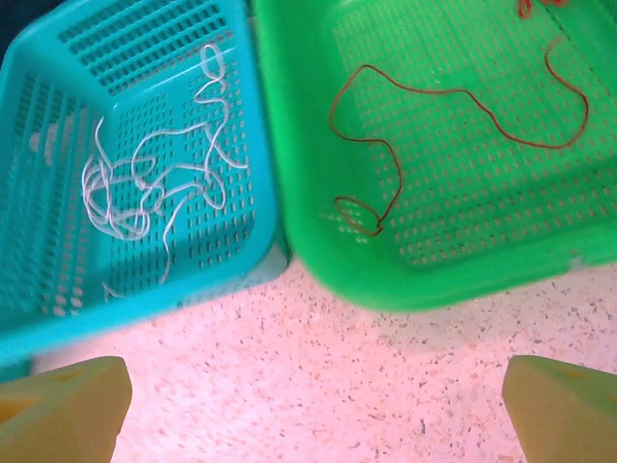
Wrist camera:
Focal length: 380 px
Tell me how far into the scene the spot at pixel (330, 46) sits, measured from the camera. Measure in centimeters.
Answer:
Close to 37 cm.
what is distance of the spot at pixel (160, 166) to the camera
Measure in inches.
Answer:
I'd estimate 15 in.
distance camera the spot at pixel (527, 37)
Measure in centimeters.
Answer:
Depth: 30 cm.
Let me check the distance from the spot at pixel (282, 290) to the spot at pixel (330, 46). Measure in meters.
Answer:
Straight line: 0.25 m.
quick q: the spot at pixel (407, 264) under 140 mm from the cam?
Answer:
No
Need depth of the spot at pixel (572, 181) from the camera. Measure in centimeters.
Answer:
Depth: 25 cm.
